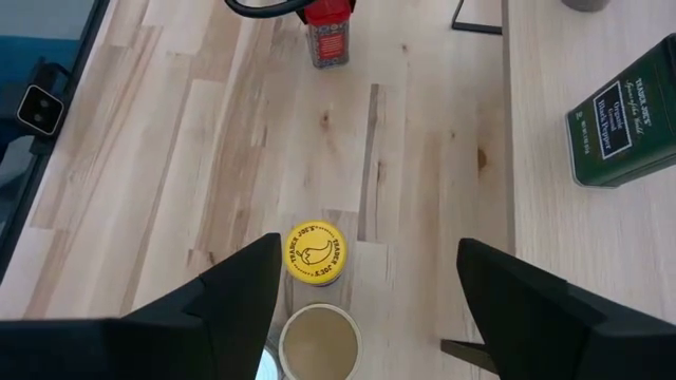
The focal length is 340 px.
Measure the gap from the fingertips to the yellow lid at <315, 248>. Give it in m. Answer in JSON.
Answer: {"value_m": 0.155}
